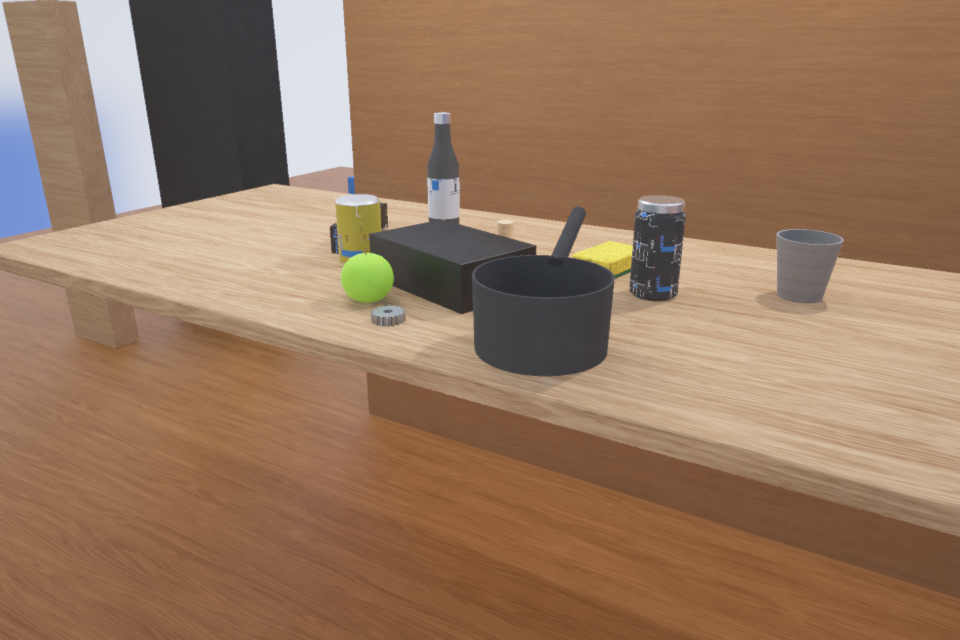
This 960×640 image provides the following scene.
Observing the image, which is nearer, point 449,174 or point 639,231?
point 639,231

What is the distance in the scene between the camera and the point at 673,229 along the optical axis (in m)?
1.01

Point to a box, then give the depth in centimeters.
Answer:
[442, 259], 100.4 centimeters

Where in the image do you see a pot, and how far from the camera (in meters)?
[543,321], 0.792 meters

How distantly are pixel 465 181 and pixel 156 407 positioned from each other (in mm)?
1411

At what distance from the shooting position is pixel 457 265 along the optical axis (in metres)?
0.98

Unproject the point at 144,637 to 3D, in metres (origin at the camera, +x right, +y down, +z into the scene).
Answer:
(-0.729, 0.690, 1.563)

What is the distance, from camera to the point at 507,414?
218.4cm

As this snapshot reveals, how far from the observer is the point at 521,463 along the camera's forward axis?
2204mm

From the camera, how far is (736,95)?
1.58m

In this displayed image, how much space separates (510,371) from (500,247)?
281mm

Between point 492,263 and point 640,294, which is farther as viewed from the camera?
point 640,294

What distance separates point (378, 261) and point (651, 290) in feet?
1.30

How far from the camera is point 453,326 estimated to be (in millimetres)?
961

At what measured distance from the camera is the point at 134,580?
1.73 m

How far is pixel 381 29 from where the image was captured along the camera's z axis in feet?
6.52

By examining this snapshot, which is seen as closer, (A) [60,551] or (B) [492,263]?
(B) [492,263]

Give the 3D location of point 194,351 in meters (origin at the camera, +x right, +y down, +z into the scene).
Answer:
(-1.191, 0.131, 2.999)

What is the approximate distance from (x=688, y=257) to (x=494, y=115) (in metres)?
0.83
